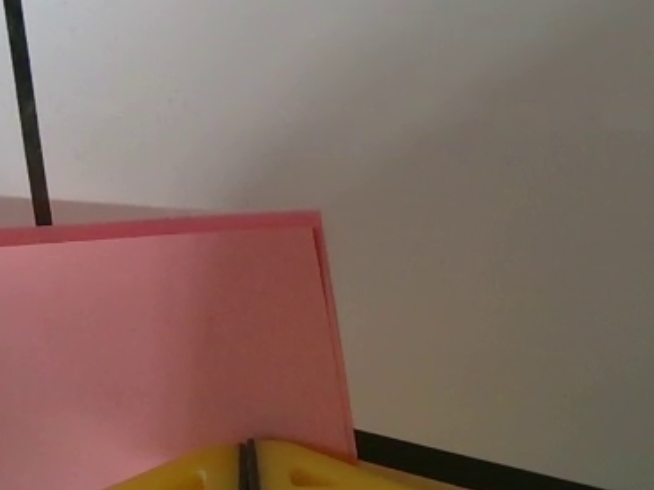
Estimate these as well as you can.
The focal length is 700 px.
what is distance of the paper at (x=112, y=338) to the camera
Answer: 9.4 cm from the camera.
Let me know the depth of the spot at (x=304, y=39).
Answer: 7.5 cm or so.
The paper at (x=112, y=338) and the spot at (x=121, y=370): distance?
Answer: ~0.5 cm
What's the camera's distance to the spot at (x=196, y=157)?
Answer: It's roughly 8.6 cm from the lens.
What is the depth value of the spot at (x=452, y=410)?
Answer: Depth: 7.9 cm.
